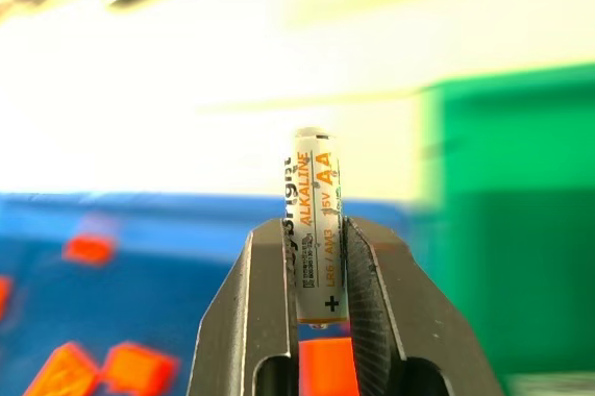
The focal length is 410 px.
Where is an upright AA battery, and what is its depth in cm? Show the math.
Position in the image: (313, 177)
Endpoints: (308, 127), (317, 324)
Size in pixels = sqrt((317 - 308)^2 + (324 - 127)^2) = 197 px
Actual size ≈ 4.5 cm
Depth = focal length * actual size / size in pixels = 410 * 4.5 / 197 = 9.4 cm
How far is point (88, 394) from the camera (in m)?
0.222
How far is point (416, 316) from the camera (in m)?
0.062
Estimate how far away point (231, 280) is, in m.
0.074
